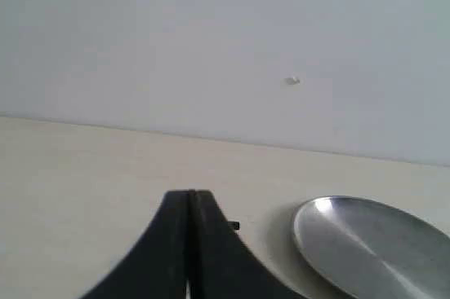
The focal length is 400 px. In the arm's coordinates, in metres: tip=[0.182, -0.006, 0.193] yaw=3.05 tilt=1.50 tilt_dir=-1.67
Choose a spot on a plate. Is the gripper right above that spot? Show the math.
Plate: at (372, 257)
Going straight down, the gripper lands: below the image
Gap right in the image ≈ 0.231 m
Gap up in the image ≈ 0.255 m
Image right, in the arm's axes = (cos(yaw), sin(yaw)) = (cos(3.05), sin(3.05)) = (-0.996, 0.091)
Image up, in the arm's axes = (-sin(yaw), cos(yaw)) = (-0.091, -0.996)
Move = gap right × image right + gap up × image up = 0.231 × (-0.996, 0.091) + 0.255 × (-0.091, -0.996) = (-0.253, -0.233) m
Target = tip + move = (0.182, -0.006) + (-0.253, -0.233) = (-0.071, -0.239) m
Distance to move = √((-0.253)² + (-0.233)²) = 0.344 m
Lined up (within 0.02 m)? 0.344 ≥ 0.02, so no
